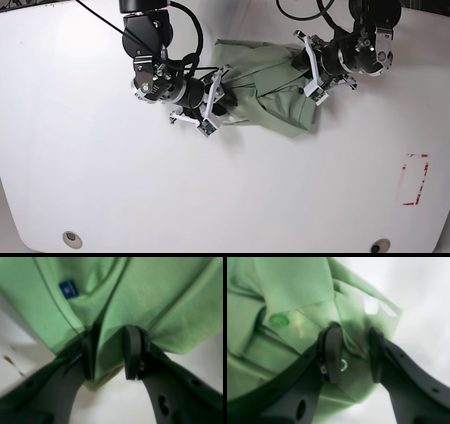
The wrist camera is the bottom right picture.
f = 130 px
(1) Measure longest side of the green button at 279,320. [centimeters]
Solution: 1.7 cm
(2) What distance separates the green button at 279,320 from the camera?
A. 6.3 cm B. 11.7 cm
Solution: B
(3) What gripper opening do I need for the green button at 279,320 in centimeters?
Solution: 1.2 cm
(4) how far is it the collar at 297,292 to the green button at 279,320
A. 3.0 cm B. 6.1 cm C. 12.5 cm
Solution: A
